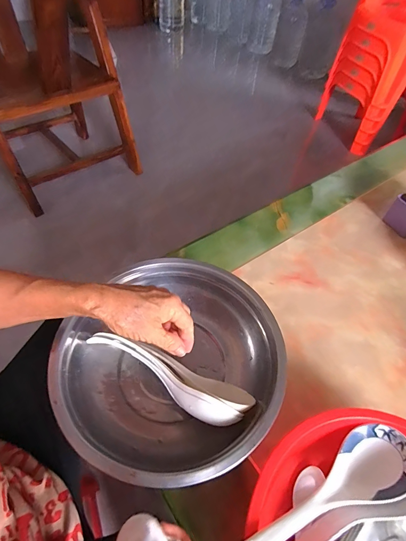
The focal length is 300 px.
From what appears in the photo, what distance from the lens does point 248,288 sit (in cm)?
41.6

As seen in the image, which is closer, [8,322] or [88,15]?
[8,322]

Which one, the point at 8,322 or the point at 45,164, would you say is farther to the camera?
the point at 45,164

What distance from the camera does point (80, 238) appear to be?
1.31 m

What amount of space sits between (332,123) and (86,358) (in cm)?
215.4

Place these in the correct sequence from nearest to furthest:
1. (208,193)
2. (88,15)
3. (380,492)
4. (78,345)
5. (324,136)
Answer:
(380,492)
(78,345)
(88,15)
(208,193)
(324,136)

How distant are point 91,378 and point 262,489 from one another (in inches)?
8.94

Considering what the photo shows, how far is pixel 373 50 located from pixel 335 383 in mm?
1715

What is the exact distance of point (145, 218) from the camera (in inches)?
52.97

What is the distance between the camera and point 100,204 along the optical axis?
1351mm

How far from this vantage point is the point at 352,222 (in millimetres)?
618

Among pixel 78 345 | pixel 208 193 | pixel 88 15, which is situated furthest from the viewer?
pixel 208 193

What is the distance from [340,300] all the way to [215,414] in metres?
0.29

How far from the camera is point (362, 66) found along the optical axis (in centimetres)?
154.2

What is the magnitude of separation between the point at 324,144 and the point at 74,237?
170.5 centimetres

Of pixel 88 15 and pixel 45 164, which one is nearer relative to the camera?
pixel 88 15

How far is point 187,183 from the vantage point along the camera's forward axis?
1468 millimetres

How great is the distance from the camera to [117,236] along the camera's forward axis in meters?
1.31

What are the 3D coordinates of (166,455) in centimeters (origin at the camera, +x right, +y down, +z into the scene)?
(-3.9, 19.9, 32.7)

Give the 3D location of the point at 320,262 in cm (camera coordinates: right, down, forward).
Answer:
(21.0, -1.4, 54.4)

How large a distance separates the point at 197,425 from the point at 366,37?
1.91m

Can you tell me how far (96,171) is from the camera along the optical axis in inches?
54.97

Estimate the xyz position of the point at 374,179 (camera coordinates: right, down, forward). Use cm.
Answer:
(40.7, -21.6, 72.3)
